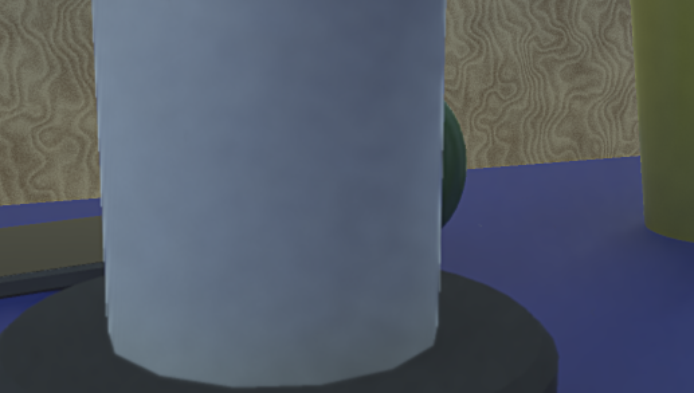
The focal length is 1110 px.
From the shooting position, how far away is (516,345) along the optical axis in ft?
0.823

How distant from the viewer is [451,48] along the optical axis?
77.8 centimetres

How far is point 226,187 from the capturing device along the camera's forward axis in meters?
0.218

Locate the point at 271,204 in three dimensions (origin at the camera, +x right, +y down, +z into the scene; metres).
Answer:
(-0.015, 0.002, 0.219)

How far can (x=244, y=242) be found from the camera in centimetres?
22.0

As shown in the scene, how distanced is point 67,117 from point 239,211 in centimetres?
49.7

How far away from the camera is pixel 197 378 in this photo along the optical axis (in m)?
0.230

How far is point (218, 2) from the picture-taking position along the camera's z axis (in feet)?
0.690

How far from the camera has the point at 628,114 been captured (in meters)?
0.846

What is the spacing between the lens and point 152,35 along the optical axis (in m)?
0.217

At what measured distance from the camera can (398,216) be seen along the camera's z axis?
230 mm

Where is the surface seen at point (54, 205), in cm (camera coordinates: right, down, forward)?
(-14.1, 0.5, 53.6)

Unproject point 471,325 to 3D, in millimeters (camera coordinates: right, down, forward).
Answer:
(30, 31, 264)

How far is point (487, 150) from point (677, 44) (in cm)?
35.6
